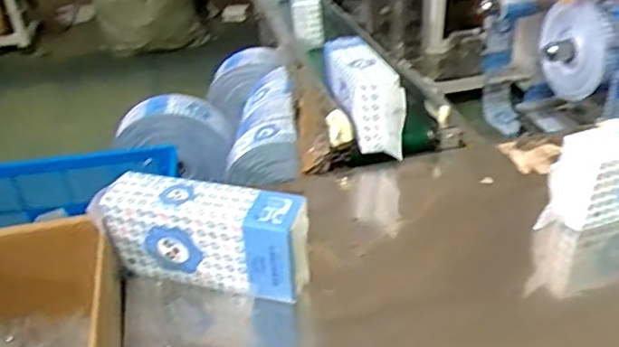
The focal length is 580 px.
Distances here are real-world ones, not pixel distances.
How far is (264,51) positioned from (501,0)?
111.7 centimetres

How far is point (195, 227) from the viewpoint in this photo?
89.5cm

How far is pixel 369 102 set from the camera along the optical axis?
1179 mm

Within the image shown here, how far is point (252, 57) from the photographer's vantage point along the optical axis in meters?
2.461

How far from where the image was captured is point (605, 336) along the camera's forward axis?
0.982 meters

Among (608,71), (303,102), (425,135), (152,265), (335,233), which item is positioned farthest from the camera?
(608,71)

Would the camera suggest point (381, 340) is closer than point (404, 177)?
Yes

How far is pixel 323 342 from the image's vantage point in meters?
1.009

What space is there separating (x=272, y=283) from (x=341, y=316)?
0.166m

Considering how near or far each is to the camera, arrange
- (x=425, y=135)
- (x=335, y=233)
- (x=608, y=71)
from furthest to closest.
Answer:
1. (x=608, y=71)
2. (x=425, y=135)
3. (x=335, y=233)

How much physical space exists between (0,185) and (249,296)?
117.9cm

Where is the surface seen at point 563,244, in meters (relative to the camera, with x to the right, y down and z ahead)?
(0.471, 0.132, 1.073)

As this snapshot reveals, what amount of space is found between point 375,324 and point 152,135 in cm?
140.8

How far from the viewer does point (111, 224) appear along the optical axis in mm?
928

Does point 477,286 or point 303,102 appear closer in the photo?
point 477,286

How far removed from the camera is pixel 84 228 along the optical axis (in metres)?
0.949

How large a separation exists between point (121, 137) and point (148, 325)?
4.393ft

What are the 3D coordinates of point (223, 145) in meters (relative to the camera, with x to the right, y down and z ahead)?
(-0.344, -0.113, 2.302)

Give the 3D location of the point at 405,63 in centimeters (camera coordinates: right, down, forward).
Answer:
(26.0, -29.6, 156.0)

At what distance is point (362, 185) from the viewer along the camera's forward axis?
1299mm

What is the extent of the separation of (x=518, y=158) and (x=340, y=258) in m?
0.473

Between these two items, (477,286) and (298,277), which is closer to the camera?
(298,277)

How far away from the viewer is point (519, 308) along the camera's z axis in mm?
1052
